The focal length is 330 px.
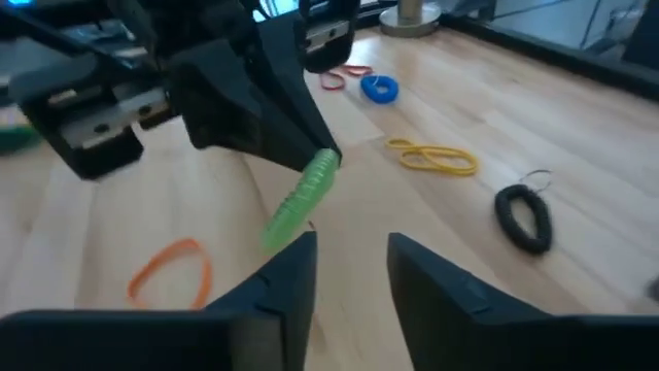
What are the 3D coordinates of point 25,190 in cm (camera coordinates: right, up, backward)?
(-29.0, -0.2, -31.6)

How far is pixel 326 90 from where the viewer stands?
415mm

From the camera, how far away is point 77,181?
318 mm

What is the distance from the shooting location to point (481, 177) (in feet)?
0.88

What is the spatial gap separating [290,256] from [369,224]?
164mm

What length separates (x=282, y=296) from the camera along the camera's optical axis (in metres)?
0.06

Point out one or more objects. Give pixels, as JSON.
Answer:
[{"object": "yellow band", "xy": [432, 156]}, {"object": "key ring", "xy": [522, 215]}, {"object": "blue band", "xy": [380, 88]}]

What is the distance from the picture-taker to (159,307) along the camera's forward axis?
208mm

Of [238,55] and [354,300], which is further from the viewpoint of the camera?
[354,300]

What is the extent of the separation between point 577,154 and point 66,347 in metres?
0.35

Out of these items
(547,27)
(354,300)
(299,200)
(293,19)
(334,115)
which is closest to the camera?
(299,200)

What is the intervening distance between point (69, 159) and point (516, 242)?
9.96 inches

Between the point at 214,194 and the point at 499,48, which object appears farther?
the point at 499,48

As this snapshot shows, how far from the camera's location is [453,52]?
47.0 centimetres

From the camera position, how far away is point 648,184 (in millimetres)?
246

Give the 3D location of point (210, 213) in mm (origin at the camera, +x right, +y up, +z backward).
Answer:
(-93, -21, -267)

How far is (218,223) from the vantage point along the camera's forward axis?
10.20 inches

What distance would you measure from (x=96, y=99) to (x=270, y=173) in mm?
162
